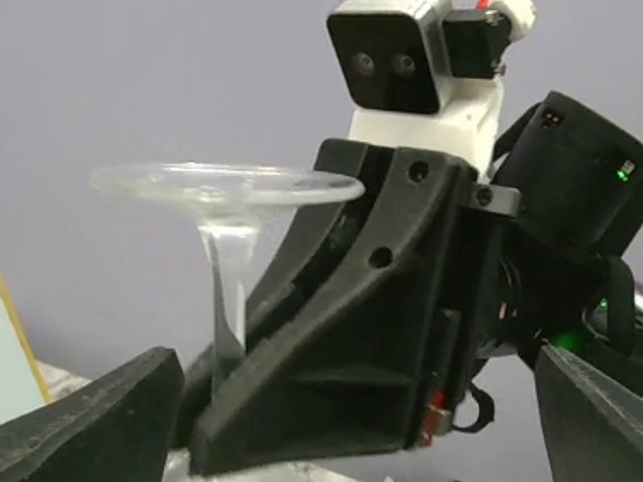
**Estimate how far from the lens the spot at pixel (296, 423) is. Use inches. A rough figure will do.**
8 inches

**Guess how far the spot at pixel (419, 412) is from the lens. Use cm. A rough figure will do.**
22 centimetres

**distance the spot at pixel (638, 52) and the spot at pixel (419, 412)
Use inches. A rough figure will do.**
21 inches

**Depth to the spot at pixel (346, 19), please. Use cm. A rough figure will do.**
24 centimetres

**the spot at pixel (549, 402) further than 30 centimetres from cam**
no

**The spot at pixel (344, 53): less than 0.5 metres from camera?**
yes

